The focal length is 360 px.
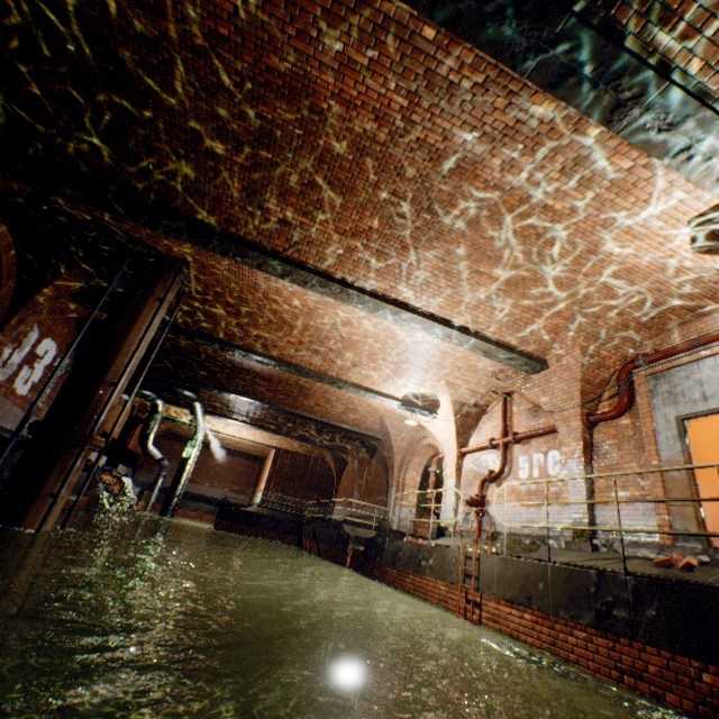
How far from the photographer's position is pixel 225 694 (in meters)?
11.2

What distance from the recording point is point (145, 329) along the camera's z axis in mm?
7992

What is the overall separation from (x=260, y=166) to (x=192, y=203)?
1611 mm

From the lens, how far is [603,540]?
718cm

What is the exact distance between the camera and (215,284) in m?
9.22

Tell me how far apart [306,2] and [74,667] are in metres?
16.3

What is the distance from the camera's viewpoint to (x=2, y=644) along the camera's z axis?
20.0 feet

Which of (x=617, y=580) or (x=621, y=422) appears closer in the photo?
(x=617, y=580)

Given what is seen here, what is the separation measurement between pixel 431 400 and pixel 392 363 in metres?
2.48

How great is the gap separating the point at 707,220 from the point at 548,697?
7.01 meters

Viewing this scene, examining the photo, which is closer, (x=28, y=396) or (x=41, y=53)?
(x=41, y=53)

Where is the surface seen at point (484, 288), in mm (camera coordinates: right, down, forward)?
(2530, -1441, 7262)

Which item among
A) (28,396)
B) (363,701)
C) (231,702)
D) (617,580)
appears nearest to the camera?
(617,580)

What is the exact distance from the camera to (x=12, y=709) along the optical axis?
8.01 m

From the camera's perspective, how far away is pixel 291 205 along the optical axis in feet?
20.8

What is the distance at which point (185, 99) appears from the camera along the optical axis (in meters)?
5.14

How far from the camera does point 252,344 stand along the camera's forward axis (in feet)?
37.1

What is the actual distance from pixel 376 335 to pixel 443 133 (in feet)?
18.4

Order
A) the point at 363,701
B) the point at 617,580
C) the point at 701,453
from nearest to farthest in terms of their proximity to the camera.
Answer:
the point at 617,580 → the point at 701,453 → the point at 363,701

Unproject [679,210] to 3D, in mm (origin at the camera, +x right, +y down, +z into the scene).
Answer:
(4383, -2041, 4930)

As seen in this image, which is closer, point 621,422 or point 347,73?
point 347,73

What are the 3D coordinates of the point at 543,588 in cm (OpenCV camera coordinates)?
(288, 358, 563)

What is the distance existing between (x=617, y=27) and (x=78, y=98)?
700 centimetres
